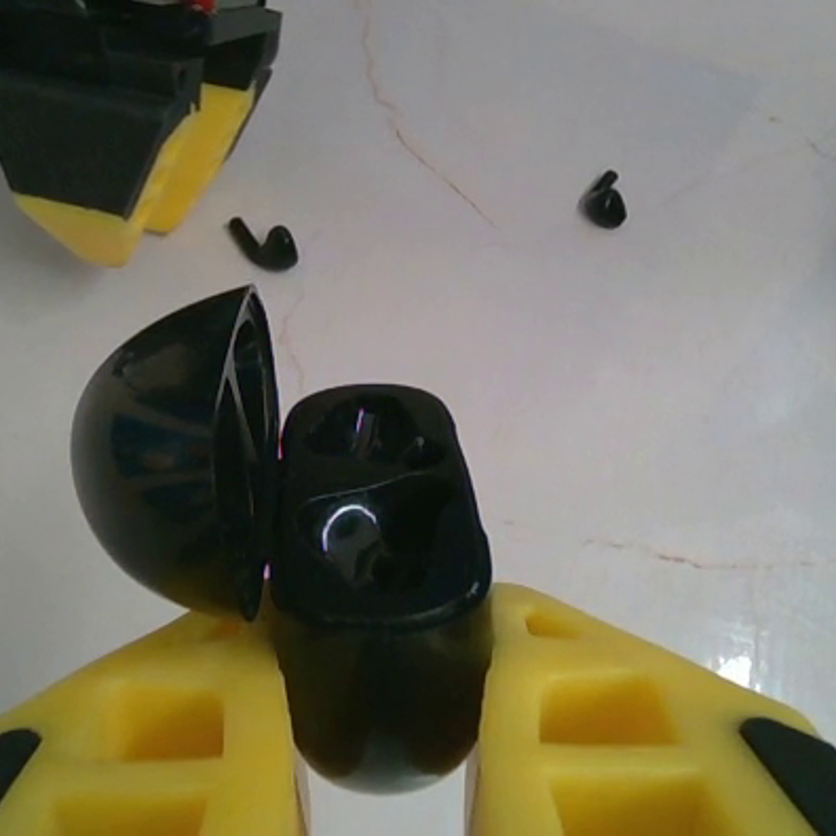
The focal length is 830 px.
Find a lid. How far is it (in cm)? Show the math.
Position in the image: (176, 414)
Opposite edges: (175, 313), (175, 600)
Size in the image = 600 - 313 = 287 px
True size ≈ 3.0 cm
Depth = focal length * true size / size in the image = 830 * 3.0 / 287 = 8.7 cm
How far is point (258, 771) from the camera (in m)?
0.060
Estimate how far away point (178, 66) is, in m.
0.224
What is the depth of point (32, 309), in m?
0.284
